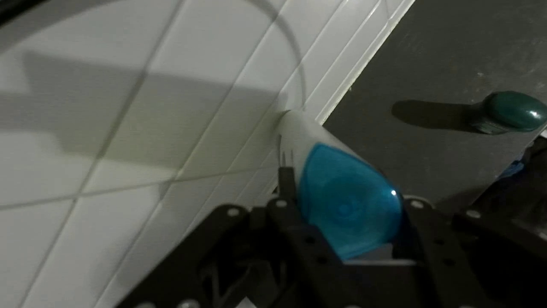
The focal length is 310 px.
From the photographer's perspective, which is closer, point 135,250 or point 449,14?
point 135,250

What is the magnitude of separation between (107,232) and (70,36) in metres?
0.15

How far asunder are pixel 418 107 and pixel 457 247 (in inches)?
14.24

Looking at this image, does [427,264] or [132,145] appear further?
[132,145]

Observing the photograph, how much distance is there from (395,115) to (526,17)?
17.8 cm

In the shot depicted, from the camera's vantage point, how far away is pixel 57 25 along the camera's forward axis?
0.11 meters

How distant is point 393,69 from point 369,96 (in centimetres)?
4.7

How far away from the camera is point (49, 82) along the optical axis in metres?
0.12

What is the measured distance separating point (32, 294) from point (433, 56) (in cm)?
47.2

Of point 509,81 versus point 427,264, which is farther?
point 509,81

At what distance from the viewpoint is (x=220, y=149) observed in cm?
27.5

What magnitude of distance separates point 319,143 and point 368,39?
0.896ft

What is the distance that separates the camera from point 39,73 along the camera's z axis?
12.0 centimetres

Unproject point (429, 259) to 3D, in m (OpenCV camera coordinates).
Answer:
(0.044, 0.029, 0.088)

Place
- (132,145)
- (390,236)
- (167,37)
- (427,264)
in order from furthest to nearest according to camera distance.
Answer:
(132,145)
(167,37)
(390,236)
(427,264)

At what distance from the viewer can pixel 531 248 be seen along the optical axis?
3.90 inches

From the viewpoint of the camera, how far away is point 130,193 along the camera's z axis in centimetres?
21.5

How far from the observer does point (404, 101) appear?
42.3cm

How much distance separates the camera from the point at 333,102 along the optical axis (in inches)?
17.93

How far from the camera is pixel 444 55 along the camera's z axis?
40.3 cm

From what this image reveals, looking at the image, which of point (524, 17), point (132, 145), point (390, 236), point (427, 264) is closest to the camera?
point (427, 264)

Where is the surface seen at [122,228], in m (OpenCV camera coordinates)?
(-0.114, 0.056, 0.237)

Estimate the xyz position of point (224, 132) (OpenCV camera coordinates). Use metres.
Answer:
(-0.041, -0.018, 0.261)
